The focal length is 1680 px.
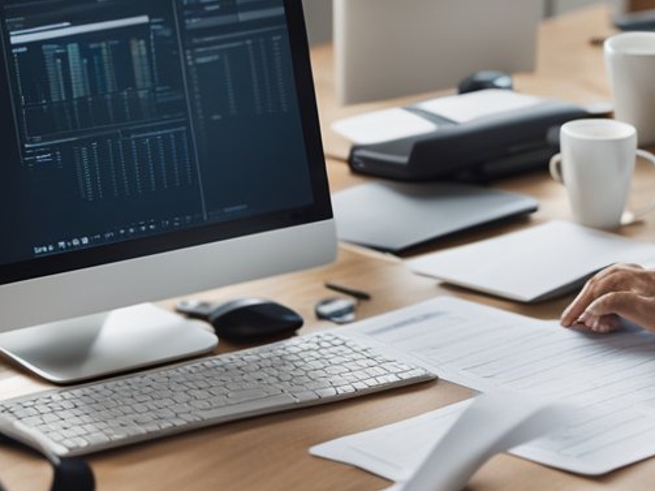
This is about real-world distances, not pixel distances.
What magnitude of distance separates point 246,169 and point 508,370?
0.33 meters

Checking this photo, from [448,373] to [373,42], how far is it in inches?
36.5

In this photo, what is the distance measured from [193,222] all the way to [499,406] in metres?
0.45

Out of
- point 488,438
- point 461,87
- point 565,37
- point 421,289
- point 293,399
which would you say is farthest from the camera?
point 565,37

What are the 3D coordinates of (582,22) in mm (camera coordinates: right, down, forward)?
(463, -404, 3022)

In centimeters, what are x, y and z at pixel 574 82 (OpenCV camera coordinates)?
(39, -25, 261)

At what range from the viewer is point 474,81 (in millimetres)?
2427

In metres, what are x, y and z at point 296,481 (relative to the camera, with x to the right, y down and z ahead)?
(-0.03, 0.20, 1.43)

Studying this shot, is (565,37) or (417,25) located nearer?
(417,25)

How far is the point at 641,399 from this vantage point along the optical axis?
1.56 metres

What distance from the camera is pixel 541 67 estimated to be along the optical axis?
2712 mm

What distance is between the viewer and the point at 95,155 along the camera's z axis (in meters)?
1.62

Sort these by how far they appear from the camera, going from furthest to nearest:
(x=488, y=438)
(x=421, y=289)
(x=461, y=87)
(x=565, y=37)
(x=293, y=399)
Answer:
(x=565, y=37), (x=461, y=87), (x=421, y=289), (x=293, y=399), (x=488, y=438)

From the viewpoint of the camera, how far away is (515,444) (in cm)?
135

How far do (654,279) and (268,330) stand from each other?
15.4 inches

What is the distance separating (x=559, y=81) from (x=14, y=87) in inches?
48.5

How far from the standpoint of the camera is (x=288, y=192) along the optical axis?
1.71 metres

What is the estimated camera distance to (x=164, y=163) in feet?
5.41

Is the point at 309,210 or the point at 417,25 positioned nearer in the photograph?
the point at 309,210

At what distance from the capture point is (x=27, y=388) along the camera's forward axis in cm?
160

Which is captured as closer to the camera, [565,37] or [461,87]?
[461,87]

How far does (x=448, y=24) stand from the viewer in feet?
8.19

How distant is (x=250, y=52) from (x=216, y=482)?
0.47m
